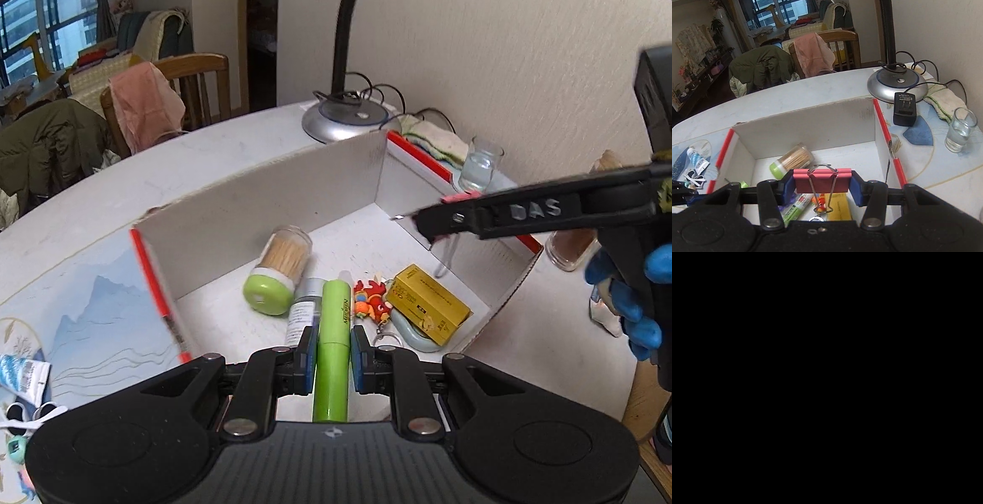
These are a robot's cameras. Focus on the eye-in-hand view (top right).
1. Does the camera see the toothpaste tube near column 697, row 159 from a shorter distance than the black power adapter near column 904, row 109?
no
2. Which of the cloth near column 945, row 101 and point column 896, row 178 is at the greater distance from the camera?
cloth near column 945, row 101
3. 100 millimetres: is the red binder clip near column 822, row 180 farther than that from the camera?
yes
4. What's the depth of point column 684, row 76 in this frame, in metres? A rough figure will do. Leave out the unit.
2.38
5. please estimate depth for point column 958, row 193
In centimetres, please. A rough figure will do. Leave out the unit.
22
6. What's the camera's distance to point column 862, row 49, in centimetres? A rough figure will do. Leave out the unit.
200
